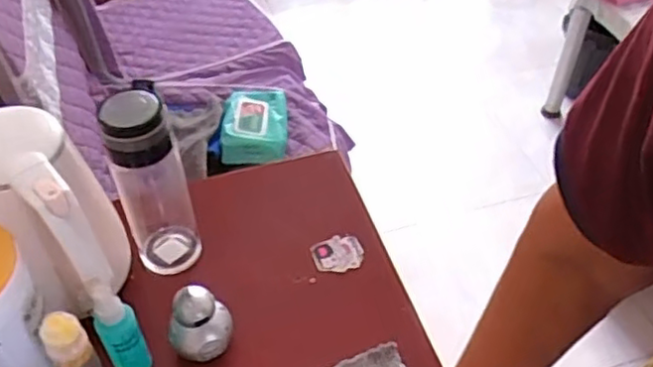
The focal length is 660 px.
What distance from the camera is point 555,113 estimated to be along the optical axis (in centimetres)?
205.7

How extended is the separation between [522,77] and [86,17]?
56.81 inches

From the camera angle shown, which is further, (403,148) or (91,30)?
(403,148)

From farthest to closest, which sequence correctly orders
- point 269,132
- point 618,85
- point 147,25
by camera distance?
point 147,25 > point 269,132 > point 618,85

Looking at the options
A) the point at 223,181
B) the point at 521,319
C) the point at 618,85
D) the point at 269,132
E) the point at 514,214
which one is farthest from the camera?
the point at 514,214

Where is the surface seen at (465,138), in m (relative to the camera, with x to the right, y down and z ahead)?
(0.456, -0.148, 2.171)

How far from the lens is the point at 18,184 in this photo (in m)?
0.56

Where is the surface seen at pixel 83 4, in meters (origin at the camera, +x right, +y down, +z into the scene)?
(-0.485, -0.358, 1.328)

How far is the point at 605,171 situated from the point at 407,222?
4.845 feet

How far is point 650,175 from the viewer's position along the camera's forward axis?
0.30 metres

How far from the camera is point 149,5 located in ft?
5.75

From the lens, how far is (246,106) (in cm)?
132.1

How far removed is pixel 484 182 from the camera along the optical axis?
2007mm

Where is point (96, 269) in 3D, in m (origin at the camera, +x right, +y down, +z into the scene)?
(-0.204, 0.076, 0.591)

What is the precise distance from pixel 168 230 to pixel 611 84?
0.55 meters

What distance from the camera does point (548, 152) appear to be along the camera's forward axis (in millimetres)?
2021

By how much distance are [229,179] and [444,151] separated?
1424 mm

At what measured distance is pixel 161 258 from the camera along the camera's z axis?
770 mm

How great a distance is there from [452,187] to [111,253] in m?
1.46

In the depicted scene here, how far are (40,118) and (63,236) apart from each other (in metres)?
0.13

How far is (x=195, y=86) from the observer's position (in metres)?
1.45

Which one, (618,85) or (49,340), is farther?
(49,340)

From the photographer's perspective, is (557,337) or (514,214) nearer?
(557,337)
